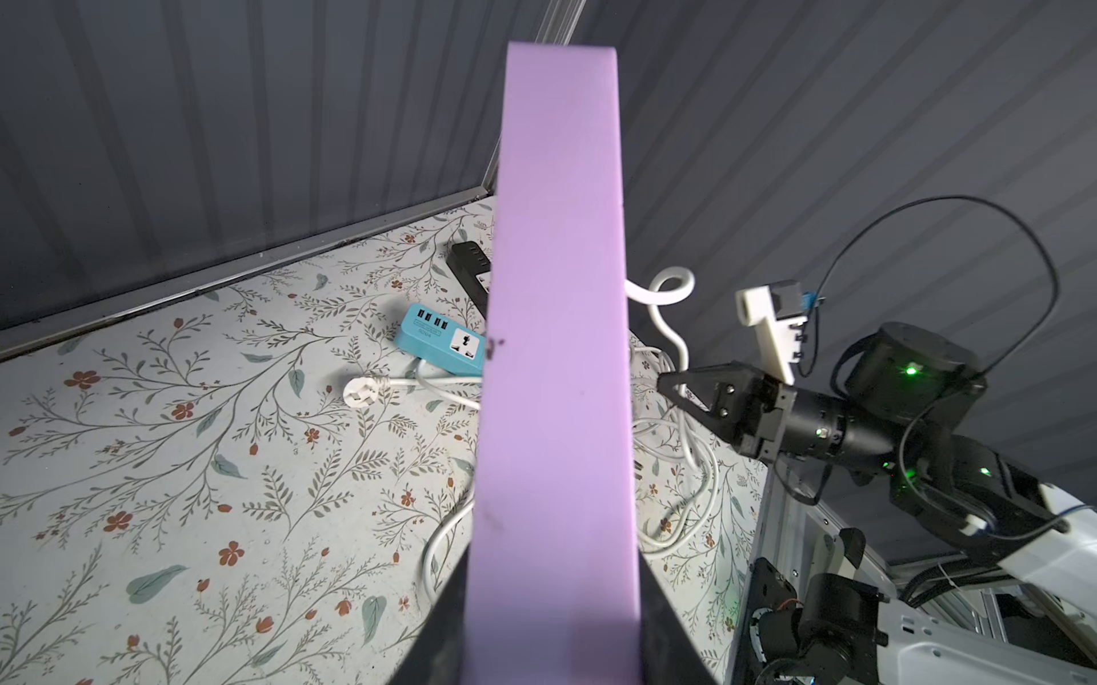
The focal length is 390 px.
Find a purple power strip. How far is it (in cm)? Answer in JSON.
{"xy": [554, 583], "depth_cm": 6.9}
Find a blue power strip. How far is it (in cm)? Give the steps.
Location: (432, 336)
Edge pixels: (433, 365), (454, 321)
Size in pixels = sqrt((454 - 433)^2 + (365 - 321)^2) = 49 px
Physical size ≈ 5.8 cm
Distance from the camera = focal length * physical size / size in pixels = 390 * 5.8 / 49 = 46.2 cm
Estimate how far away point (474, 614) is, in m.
0.068
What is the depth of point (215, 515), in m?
0.324
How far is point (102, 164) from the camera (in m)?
0.314
